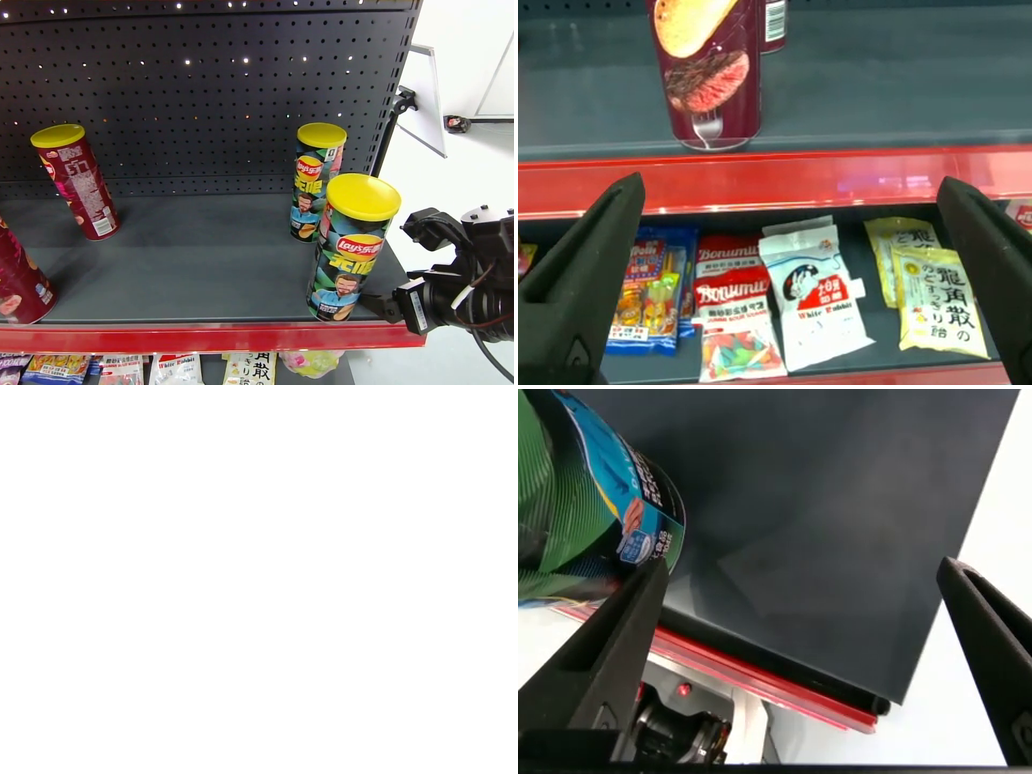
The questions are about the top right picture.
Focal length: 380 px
### Distance between the maroon canister seen at (707,66) and the snack bags seen at (819,309) please
I need it in inches.
18

### What is the maximum extent of the snack bags seen at (819,309)? I need it in inches.
9

### Would the snack bags seen at (819,309) go between two walls 9 inches apart? Answer yes or no.
Yes

### Find the depth of the snack bags seen at (819,309). I need it in inches.
24

### Give me the depth of the maroon canister seen at (707,66). I need it in inches.
9

